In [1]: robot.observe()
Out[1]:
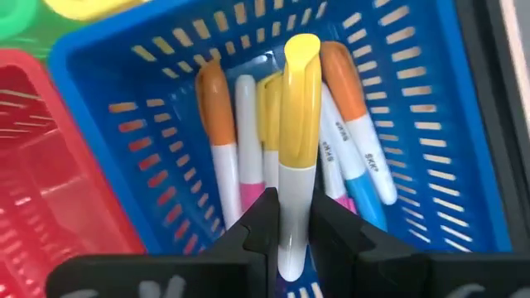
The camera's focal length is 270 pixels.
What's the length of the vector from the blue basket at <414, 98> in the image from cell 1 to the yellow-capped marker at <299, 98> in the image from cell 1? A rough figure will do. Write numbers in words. Fifty-seven millimetres
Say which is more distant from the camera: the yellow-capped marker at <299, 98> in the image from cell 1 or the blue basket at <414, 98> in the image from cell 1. The blue basket
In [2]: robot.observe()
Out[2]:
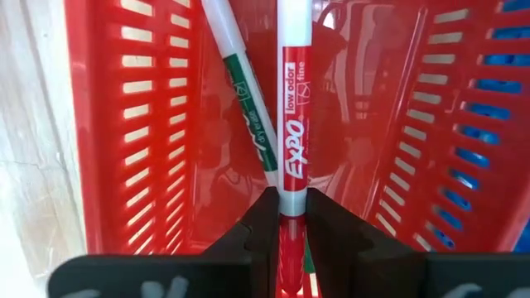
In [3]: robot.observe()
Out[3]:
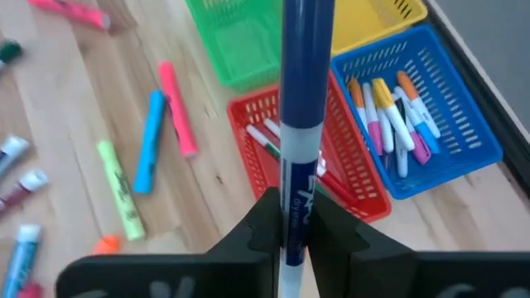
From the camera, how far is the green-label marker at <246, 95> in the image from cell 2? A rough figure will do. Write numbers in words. One hundred two millimetres
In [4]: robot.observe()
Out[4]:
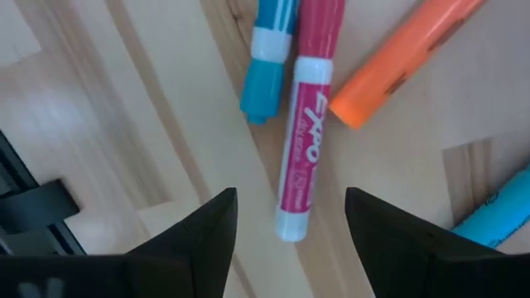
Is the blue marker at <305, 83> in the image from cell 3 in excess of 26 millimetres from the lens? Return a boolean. True
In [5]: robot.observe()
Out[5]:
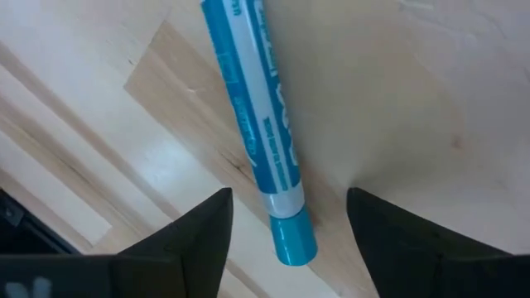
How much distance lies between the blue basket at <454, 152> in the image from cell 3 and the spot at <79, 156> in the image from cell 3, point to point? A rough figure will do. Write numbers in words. Four hundred twenty-nine millimetres
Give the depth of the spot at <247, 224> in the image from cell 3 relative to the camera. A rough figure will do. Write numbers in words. Seventy-three millimetres
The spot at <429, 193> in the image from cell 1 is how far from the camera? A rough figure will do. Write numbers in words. One hundred eighteen millimetres
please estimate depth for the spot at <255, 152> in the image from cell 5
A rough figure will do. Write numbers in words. Eighty-four millimetres
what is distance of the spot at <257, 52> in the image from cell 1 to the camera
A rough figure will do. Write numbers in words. One hundred twenty-seven millimetres
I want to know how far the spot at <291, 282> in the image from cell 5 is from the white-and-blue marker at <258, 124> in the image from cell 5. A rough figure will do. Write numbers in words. Seventy-eight millimetres
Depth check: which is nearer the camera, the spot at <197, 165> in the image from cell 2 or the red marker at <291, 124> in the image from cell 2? The red marker at <291, 124> in the image from cell 2
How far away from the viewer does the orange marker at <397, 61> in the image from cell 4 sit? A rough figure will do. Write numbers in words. One hundred seven millimetres
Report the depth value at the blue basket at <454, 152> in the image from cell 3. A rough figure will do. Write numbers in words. Two hundred ninety-one millimetres
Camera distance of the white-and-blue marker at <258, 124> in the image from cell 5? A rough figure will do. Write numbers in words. Seventy-nine millimetres
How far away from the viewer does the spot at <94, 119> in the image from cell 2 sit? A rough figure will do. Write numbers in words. Sixty-five millimetres
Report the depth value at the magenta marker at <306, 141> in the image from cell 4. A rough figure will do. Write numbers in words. One hundred twenty millimetres
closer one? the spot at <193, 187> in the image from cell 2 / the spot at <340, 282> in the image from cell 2 The spot at <340, 282> in the image from cell 2
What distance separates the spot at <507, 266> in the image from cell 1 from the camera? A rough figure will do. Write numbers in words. Thirty-six millimetres
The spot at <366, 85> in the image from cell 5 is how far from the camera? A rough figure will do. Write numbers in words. Seventy-three millimetres
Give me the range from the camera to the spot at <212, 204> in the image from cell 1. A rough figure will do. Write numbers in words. One hundred thirty-six millimetres
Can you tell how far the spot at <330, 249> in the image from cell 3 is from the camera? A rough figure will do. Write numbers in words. Seventy-one millimetres
